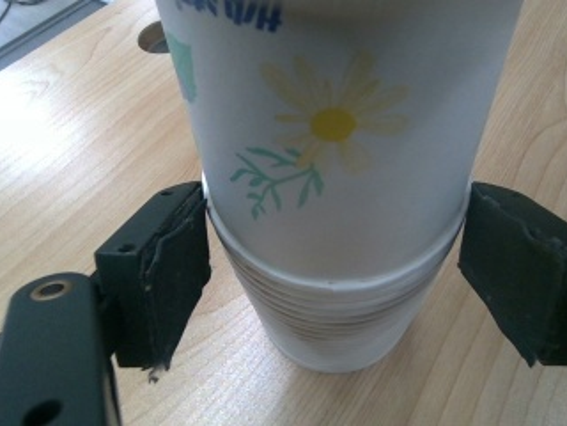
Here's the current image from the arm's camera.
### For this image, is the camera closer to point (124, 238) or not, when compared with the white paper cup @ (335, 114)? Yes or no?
no

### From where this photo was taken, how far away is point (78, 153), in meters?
0.253 m or so.

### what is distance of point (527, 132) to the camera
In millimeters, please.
It's about 224 mm away.

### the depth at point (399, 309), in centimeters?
9.3 cm.

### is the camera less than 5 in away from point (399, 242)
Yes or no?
yes

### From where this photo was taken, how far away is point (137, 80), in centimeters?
Depth: 28.8 cm.

